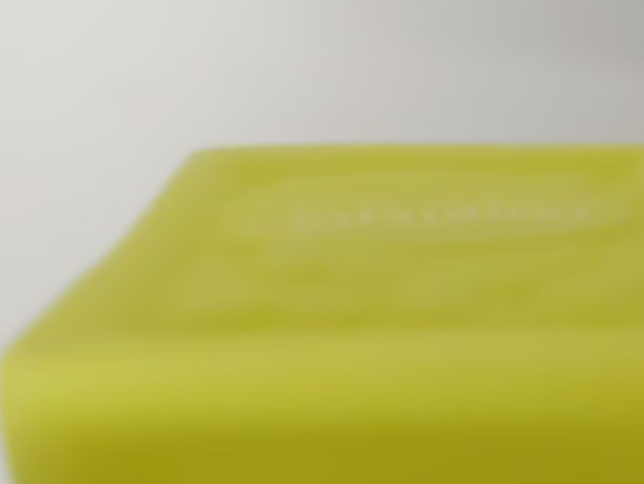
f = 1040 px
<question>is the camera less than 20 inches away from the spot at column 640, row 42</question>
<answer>yes</answer>
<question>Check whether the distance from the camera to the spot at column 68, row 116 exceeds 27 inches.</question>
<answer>no</answer>
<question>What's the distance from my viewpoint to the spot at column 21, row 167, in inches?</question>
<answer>Somewhere near 13.6 inches.</answer>
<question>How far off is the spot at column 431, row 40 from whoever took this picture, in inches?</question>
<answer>12.3 inches or so.</answer>
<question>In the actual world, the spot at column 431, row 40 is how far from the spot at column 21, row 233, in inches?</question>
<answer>I get 5.8 inches.</answer>
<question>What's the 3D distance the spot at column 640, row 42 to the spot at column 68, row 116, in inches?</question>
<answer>7.0 inches</answer>
